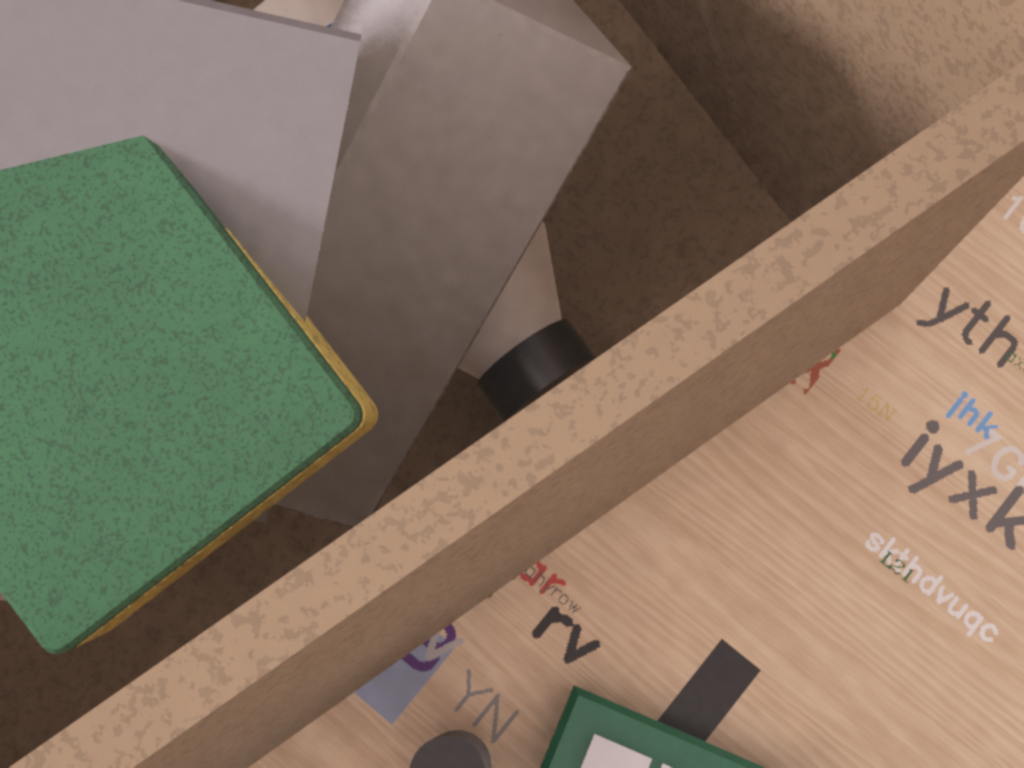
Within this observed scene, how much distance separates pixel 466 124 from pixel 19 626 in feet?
0.654

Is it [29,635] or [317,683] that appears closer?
[317,683]

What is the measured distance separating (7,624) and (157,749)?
188 mm

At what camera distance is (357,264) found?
1.089ft

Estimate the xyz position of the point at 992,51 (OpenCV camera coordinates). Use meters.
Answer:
(0.088, -0.061, 0.283)

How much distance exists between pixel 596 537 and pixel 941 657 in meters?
0.099

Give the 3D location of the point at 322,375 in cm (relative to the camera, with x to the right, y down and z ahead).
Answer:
(-3.4, -0.2, 27.5)

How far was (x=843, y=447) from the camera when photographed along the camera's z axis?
43.0 centimetres

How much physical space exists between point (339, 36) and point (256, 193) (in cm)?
3.2

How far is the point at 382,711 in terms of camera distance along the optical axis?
1.370ft

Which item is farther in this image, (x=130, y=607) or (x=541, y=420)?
(x=130, y=607)

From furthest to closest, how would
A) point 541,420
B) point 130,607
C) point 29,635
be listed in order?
point 29,635 > point 130,607 > point 541,420

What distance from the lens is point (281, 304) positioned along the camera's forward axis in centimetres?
27.7

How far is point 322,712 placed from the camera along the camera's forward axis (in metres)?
0.409

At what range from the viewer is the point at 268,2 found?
1.316 feet

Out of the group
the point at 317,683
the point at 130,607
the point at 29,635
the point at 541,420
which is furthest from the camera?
the point at 29,635

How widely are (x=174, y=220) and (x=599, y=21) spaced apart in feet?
0.689

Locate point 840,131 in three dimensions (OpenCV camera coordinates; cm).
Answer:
(7.8, -6.0, 36.8)

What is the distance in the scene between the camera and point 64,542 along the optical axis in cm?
27.6

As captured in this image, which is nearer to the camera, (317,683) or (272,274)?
(272,274)

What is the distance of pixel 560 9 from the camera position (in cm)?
34.0

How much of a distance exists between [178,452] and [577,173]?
199mm

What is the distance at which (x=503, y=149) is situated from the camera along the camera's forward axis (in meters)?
0.326
